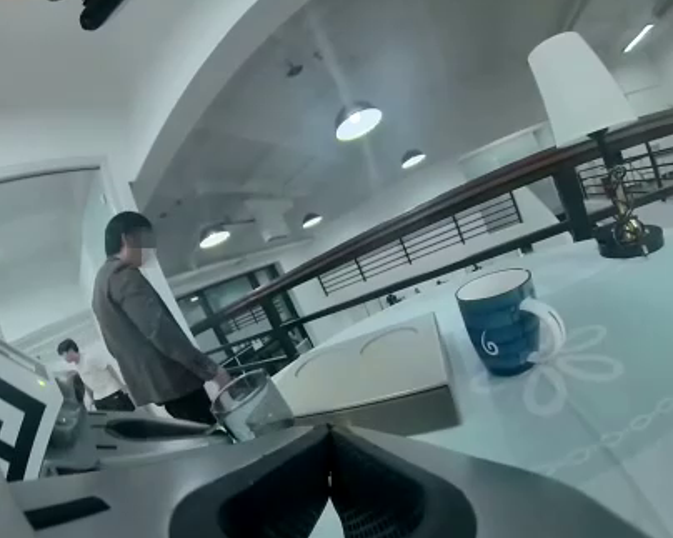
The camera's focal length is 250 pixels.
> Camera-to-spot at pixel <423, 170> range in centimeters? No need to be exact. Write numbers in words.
five hundred eighty-seven centimetres
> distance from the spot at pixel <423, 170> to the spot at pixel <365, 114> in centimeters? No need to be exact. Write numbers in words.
four hundred twelve centimetres
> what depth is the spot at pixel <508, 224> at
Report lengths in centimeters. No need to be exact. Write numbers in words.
five hundred two centimetres
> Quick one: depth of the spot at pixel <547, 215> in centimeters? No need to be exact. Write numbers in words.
three hundred fifty-nine centimetres
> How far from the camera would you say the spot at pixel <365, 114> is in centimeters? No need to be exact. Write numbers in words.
two hundred twenty-nine centimetres
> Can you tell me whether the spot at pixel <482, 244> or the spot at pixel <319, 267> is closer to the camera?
the spot at pixel <319, 267>
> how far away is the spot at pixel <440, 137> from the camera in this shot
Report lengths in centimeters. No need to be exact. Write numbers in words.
five hundred forty centimetres
